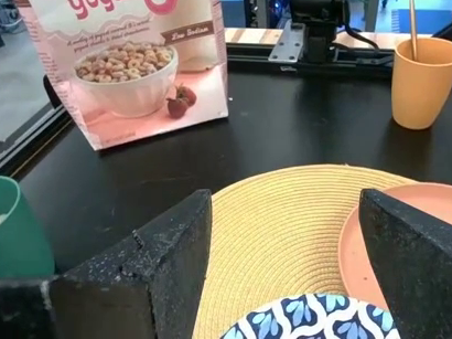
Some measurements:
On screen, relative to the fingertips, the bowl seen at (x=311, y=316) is lower.
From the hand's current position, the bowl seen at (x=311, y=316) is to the right.
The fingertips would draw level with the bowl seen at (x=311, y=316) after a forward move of 106 millimeters.
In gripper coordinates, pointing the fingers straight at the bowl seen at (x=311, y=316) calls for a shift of 32 millimeters right and 153 millimeters down.
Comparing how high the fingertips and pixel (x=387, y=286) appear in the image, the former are higher.
